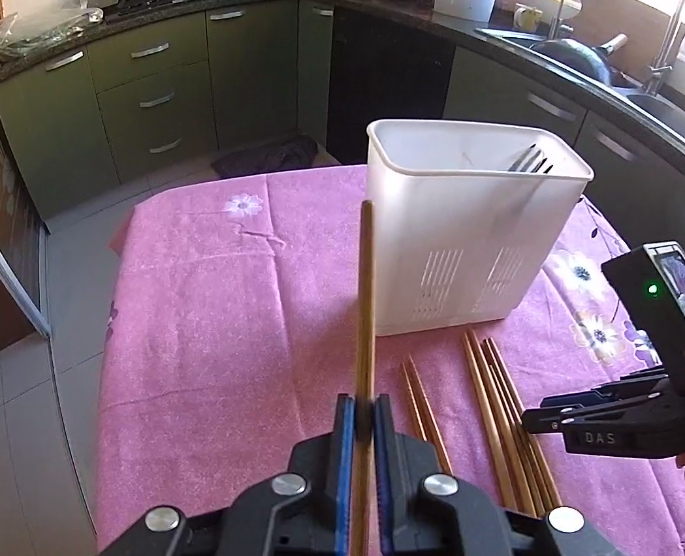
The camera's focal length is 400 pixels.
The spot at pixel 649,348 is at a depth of 31.6 cm.
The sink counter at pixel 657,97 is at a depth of 78.8 cm.
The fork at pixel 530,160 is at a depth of 26.5 cm.
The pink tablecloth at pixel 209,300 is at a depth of 33.5 cm.
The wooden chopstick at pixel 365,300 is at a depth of 13.7 cm.
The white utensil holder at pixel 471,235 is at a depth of 24.1 cm.
